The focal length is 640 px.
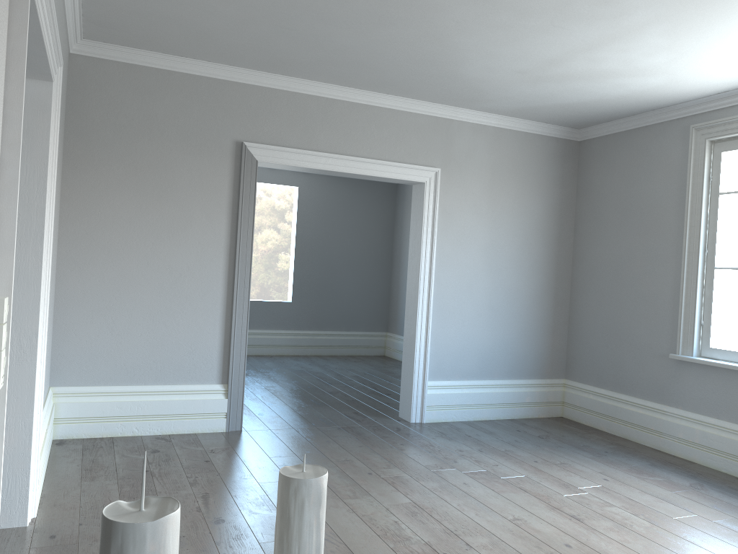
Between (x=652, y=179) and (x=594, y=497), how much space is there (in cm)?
278

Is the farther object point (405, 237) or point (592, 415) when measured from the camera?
point (405, 237)

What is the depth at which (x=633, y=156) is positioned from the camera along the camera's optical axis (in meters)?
5.54

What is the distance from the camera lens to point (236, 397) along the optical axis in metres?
4.89

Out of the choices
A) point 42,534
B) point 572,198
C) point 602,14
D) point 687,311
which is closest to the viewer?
point 42,534

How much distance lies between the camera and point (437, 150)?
5548 millimetres

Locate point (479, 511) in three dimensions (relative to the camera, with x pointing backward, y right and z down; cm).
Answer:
(-350, 61, 131)

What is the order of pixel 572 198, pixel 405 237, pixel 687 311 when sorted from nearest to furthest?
pixel 687 311, pixel 572 198, pixel 405 237

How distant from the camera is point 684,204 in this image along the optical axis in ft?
16.5

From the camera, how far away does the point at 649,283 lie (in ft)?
17.4

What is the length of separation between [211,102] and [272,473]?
8.88 feet

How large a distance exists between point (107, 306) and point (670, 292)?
14.1 ft

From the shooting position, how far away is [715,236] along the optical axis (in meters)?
4.81

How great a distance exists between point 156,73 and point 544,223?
11.9ft

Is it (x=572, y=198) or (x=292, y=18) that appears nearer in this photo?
(x=292, y=18)

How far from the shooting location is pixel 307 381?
23.6ft

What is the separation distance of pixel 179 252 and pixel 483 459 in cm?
265

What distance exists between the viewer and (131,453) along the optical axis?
4.17 meters

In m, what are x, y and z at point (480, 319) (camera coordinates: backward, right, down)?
(-5.77, 1.01, 0.42)

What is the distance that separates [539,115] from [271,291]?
6942mm

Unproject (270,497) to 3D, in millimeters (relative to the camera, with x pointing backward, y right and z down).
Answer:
(-3531, -543, 1239)

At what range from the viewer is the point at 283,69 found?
4.76 metres

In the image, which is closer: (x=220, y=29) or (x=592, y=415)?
(x=220, y=29)
